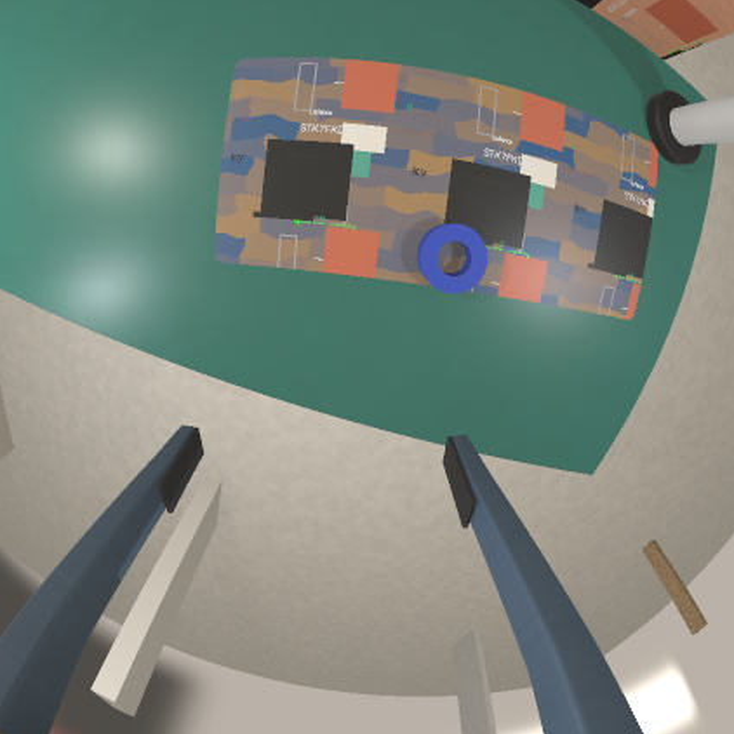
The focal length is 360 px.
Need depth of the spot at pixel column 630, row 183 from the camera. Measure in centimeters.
Around 28.3 centimeters
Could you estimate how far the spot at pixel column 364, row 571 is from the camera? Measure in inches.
Around 73.9 inches
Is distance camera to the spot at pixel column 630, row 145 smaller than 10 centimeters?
No
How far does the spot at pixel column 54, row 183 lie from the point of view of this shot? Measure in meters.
Around 0.278 meters
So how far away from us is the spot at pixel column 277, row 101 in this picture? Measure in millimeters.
Around 262 millimeters
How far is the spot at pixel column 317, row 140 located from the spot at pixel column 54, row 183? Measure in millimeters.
Around 335 millimeters
